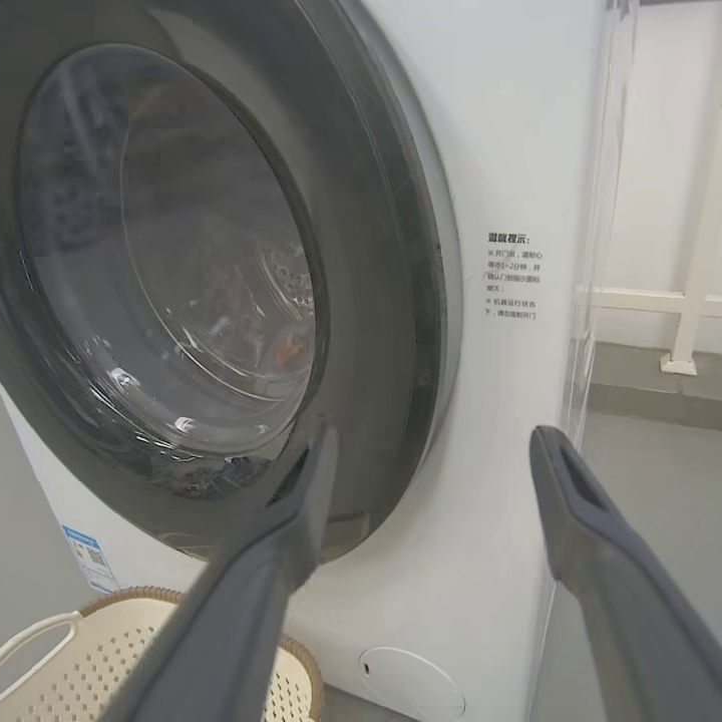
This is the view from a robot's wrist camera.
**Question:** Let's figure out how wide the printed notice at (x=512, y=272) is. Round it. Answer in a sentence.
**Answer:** The physical width of the printed notice at (x=512, y=272) comes out to 0.03m.

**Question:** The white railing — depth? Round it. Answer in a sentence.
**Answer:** As far as I can tell, the white railing is 0.95m from the camera.

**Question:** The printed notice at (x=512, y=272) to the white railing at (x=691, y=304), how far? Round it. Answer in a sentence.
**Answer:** The real-world distance between the printed notice at (x=512, y=272) and the white railing at (x=691, y=304) is approximately 0.84m.

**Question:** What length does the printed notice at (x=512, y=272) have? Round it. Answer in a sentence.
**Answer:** Taking its longest dimension, the printed notice at (x=512, y=272) measures about 0.05m.

